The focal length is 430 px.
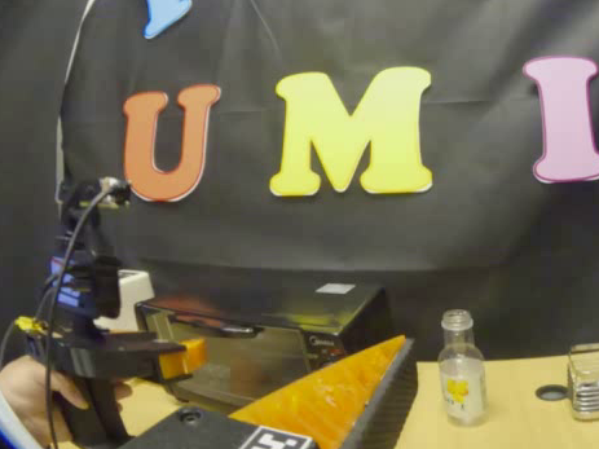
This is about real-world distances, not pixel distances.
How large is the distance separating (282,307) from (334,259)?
0.309 metres

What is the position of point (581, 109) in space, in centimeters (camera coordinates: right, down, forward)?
(54.3, -26.5, 64.9)

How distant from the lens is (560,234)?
0.694m

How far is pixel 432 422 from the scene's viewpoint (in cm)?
54.4

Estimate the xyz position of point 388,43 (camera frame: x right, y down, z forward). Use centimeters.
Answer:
(16.6, -44.9, 82.7)

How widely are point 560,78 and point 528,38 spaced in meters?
0.128

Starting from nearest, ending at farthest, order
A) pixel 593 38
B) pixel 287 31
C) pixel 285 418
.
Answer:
pixel 285 418
pixel 593 38
pixel 287 31

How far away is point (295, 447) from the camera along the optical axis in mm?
84

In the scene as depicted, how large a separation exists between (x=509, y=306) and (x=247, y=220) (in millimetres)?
610

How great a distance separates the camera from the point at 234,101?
0.966m

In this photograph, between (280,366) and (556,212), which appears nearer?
(280,366)

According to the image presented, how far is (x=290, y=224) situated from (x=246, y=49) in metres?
0.489

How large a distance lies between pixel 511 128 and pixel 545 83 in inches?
5.28

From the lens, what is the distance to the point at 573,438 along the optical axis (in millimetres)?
408

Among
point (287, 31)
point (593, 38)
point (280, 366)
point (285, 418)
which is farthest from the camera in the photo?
point (287, 31)

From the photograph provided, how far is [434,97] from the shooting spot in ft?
2.594

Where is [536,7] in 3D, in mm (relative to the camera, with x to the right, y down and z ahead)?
(459, -543, 672)

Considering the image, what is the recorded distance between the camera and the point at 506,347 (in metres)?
0.759

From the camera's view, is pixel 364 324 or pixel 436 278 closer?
pixel 364 324

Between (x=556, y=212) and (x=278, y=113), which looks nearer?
(x=556, y=212)

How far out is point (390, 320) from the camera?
684mm

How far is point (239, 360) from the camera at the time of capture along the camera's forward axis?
0.566m

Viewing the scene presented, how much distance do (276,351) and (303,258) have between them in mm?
403
